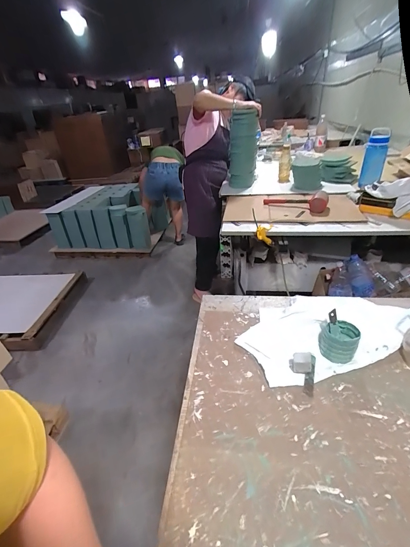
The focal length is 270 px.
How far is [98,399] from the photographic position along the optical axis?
156.4 cm

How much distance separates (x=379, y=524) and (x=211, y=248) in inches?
76.20

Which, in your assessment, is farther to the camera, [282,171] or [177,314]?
[177,314]

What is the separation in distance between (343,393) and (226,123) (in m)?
1.714

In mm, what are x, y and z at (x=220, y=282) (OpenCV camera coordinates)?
(137, 80, 2380)

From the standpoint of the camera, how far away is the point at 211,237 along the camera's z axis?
6.933 ft

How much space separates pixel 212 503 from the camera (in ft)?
1.214

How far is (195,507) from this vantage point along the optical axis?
367 mm

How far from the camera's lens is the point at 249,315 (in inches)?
27.96

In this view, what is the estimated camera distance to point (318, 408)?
0.483m

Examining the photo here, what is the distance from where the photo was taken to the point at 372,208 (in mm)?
1300

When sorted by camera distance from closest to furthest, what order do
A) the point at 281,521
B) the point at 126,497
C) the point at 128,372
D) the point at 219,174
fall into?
the point at 281,521 → the point at 126,497 → the point at 128,372 → the point at 219,174

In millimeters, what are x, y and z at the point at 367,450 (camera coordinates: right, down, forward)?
(251, 274, 420)

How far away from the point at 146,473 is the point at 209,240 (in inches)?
59.80

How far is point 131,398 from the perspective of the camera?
1542 millimetres

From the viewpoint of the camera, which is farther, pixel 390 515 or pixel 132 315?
pixel 132 315

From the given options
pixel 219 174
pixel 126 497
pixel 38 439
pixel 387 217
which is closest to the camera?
pixel 38 439

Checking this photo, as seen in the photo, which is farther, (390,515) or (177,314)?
(177,314)

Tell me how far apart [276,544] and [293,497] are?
0.193 feet

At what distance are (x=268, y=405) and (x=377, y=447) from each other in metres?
0.171

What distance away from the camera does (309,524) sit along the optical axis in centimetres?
34.9

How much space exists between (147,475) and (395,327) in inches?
46.45

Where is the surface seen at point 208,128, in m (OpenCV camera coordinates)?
(0.021, -0.942, 1.808)
